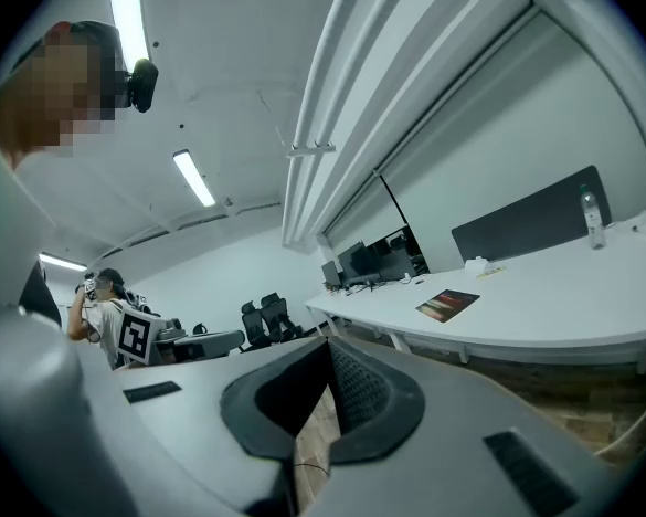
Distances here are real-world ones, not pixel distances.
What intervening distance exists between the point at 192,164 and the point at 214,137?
62.7 centimetres

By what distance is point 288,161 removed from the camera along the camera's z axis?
262.0 centimetres

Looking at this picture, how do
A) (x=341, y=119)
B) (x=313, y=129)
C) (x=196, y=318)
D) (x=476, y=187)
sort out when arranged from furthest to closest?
(x=196, y=318) → (x=313, y=129) → (x=341, y=119) → (x=476, y=187)

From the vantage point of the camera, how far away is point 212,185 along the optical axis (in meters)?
2.64

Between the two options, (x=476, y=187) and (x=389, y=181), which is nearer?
(x=476, y=187)

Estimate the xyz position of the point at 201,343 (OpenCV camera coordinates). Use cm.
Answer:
(-16.9, 11.8, 18.9)

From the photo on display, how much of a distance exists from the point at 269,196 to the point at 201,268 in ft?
7.48

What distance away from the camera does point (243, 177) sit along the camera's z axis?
2.82 m

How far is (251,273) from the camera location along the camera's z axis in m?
3.40

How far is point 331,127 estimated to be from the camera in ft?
3.37

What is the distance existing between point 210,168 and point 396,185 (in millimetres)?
2814

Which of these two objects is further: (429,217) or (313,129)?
(313,129)

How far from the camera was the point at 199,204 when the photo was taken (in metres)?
2.98

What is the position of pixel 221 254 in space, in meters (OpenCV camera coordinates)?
(-2.228, -0.077, 3.339)

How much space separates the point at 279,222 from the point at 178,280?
8.680 feet

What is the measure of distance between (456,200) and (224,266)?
12.765 feet

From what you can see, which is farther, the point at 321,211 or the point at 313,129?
the point at 321,211

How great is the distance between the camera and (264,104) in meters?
1.58

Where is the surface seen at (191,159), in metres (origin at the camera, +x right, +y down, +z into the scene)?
(-1.508, -1.116, 1.443)

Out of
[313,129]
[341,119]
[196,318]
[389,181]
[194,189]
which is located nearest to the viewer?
[341,119]

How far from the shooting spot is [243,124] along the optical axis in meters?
1.76

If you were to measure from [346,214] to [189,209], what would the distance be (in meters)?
3.25

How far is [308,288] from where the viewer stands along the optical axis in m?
3.64
